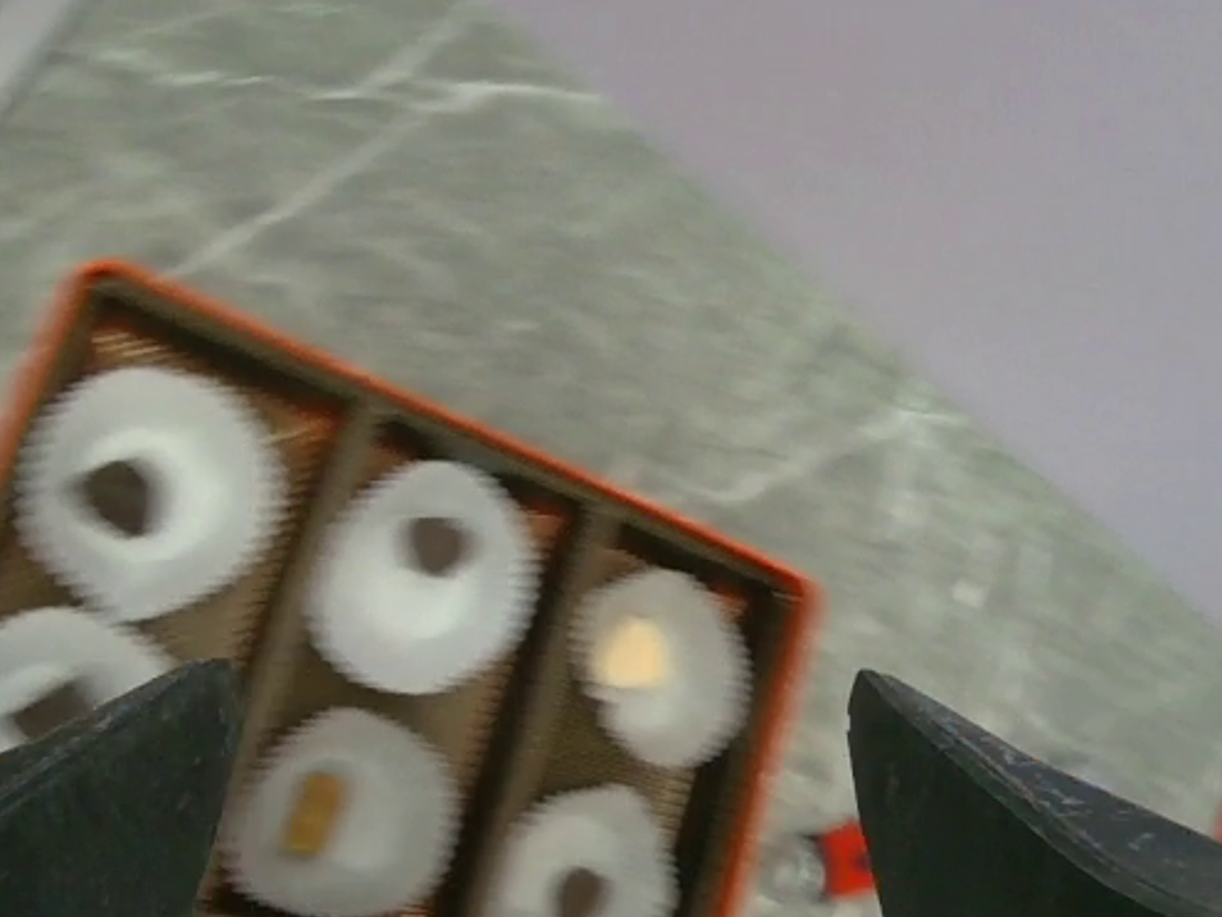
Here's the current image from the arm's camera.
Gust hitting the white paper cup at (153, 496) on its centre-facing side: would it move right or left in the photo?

left

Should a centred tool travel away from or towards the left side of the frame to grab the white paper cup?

towards

